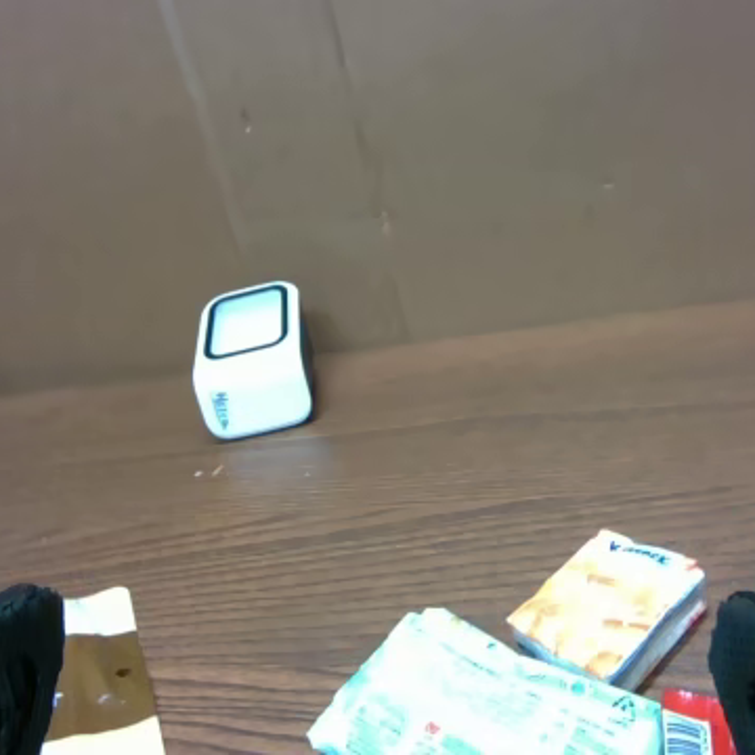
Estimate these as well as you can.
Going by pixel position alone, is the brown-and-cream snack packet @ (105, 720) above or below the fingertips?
The brown-and-cream snack packet @ (105, 720) appears below the fingertips in the photo.
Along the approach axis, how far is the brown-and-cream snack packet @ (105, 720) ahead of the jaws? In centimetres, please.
It's 14.9 centimetres.
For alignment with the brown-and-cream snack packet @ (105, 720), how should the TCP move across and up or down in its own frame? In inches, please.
The gripper should go 5.3 inches to the left and 8.2 inches down.
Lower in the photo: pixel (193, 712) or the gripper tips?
In the photo, pixel (193, 712) appears lower than the gripper tips.
